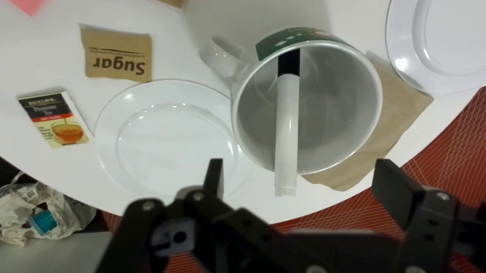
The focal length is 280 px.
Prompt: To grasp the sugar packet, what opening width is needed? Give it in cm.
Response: Maybe 5.9 centimetres.

